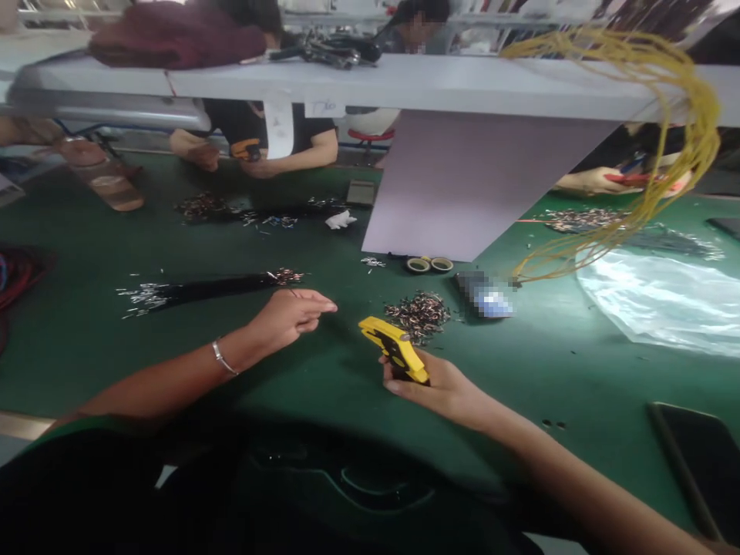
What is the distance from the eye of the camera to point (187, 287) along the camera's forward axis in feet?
1.33

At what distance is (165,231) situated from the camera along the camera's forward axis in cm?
48.7

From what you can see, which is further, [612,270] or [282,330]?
[612,270]

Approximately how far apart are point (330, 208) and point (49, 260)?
2.058ft

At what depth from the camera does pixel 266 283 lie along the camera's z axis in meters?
0.45

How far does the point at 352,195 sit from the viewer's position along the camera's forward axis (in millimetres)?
673

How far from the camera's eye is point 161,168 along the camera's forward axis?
2.255 ft

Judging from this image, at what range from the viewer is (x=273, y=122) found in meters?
0.21

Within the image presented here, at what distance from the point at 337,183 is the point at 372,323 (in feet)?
2.23

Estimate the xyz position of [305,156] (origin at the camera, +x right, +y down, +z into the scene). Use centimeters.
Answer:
(-19.4, -47.9, 71.3)

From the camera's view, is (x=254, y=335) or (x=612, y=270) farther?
(x=612, y=270)

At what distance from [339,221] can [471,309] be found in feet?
1.21

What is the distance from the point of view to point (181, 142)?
66.4 centimetres

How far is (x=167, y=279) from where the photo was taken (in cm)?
41.0

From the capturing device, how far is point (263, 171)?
62.3 cm

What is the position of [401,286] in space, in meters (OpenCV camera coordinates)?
(0.056, 0.024, 0.491)

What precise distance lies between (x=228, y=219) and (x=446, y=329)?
1.859ft

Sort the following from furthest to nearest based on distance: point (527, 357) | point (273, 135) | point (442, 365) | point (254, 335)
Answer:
point (527, 357), point (442, 365), point (254, 335), point (273, 135)

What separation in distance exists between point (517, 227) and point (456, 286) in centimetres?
33.1

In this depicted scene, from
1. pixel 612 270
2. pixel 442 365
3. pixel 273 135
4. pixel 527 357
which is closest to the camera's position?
pixel 273 135

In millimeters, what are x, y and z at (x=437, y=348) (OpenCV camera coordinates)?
(104, 151, 422)

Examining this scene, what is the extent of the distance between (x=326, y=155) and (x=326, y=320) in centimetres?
71.3

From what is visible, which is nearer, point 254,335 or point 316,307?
point 254,335
